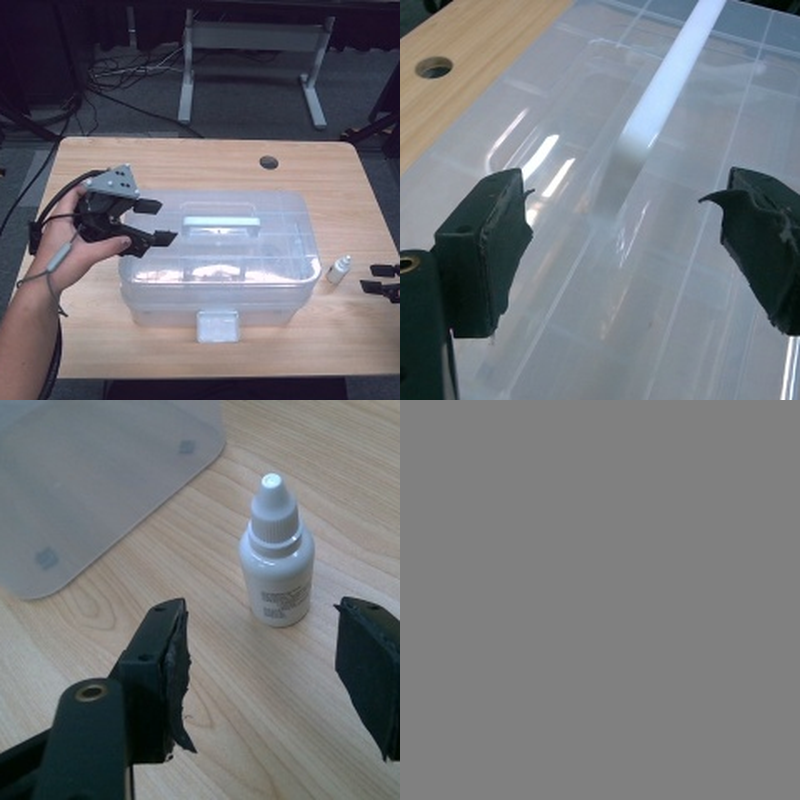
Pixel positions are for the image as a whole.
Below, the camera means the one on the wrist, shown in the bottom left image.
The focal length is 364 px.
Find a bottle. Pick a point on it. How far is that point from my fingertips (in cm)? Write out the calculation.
Where the fingertips would meet: at (261, 621), depth ≈ 11.2 cm
Bottle: at (277, 557), depth ≈ 13.5 cm
Ahead = object depth − fingertip depth = 13.5 − 11.2 = 2.3 cm
Right of the fingertips ≈ 0.8 cm
Down from the fingertips ≈ -2.2 cm
Total distance = √(ahead² + right² + down²) = √(2.3² + 0.8² + (-2.2)²) = 3.3 cm
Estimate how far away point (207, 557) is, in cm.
20.6
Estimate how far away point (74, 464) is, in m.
0.168
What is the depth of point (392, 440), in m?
0.228
